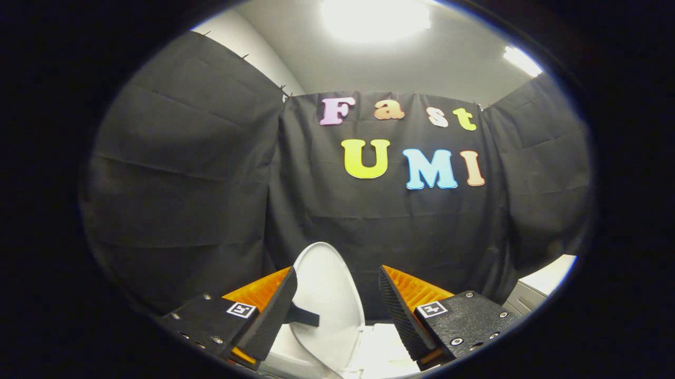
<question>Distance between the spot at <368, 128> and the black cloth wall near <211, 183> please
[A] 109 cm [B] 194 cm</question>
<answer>A</answer>
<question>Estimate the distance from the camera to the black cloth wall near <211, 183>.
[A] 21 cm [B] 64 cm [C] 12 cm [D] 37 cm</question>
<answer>B</answer>
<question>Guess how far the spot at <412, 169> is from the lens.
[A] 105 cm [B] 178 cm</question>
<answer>A</answer>
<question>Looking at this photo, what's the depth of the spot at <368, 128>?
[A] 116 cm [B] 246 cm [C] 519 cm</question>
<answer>A</answer>
